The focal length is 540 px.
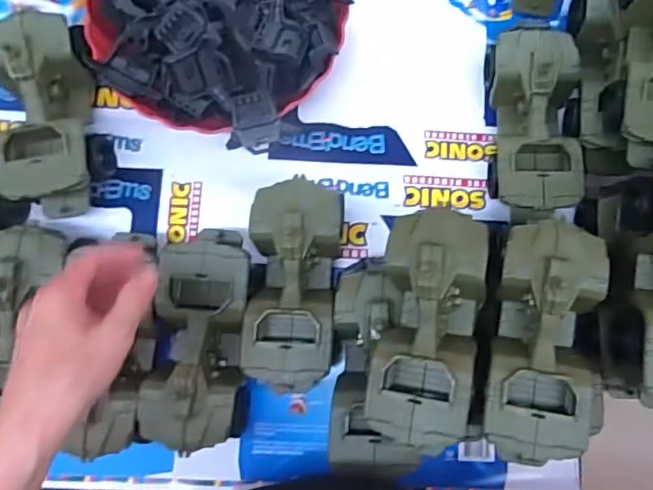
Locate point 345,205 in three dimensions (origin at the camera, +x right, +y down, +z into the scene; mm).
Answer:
(23, -41, 552)

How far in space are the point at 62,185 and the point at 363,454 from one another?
35.0 centimetres

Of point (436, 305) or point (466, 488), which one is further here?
point (466, 488)

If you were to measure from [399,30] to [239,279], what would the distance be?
30.7cm

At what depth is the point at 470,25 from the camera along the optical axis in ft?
1.801

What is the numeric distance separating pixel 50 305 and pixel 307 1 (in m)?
0.360

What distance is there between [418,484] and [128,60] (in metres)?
0.491

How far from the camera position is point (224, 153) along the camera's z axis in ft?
1.876

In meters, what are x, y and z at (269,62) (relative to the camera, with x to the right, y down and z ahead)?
(-0.049, -0.170, 0.510)

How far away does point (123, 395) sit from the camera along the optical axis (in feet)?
1.627

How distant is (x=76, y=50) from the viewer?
0.532 metres

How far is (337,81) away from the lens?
56.8 cm

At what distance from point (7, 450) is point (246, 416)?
242 millimetres

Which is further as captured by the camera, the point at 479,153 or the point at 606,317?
the point at 479,153

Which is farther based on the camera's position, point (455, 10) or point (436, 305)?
point (455, 10)

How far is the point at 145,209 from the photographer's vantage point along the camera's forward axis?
580mm

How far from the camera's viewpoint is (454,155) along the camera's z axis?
544mm

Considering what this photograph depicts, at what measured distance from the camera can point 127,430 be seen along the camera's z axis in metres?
0.495

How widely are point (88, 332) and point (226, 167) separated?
0.257 meters

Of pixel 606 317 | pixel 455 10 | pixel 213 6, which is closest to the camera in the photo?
pixel 606 317

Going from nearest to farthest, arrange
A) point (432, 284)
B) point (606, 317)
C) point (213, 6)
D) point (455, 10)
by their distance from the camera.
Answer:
point (432, 284) → point (606, 317) → point (213, 6) → point (455, 10)

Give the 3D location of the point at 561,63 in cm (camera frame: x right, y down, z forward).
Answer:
(22.0, -16.9, 47.1)

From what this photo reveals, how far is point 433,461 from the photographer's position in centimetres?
52.4
